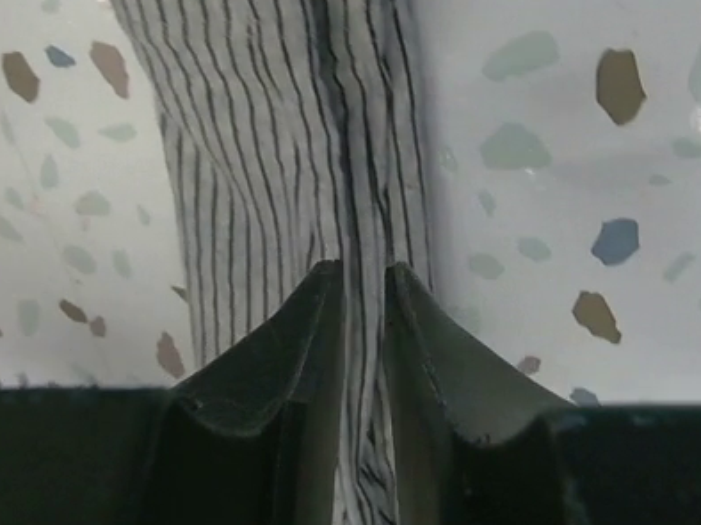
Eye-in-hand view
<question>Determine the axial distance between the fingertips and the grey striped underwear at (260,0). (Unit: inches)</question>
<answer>The grey striped underwear at (260,0) is 3.0in ahead.</answer>
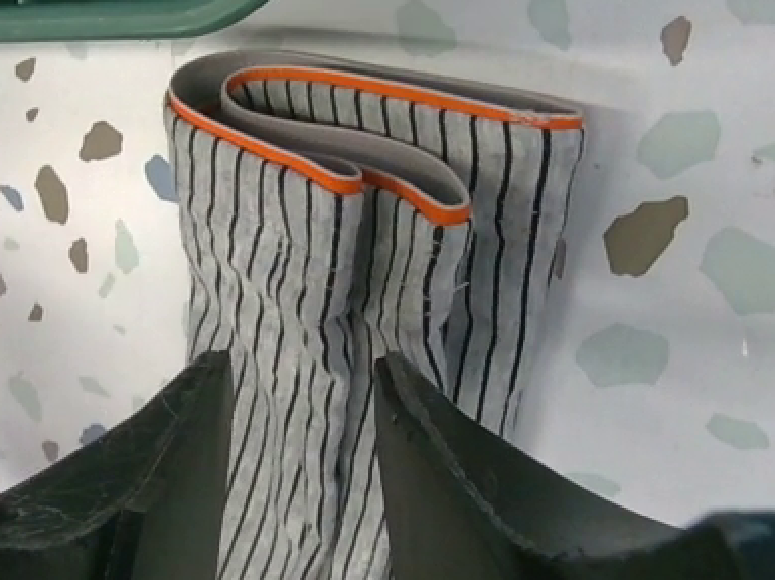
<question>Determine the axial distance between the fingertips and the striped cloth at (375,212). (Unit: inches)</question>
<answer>The striped cloth at (375,212) is 1.4in ahead.</answer>
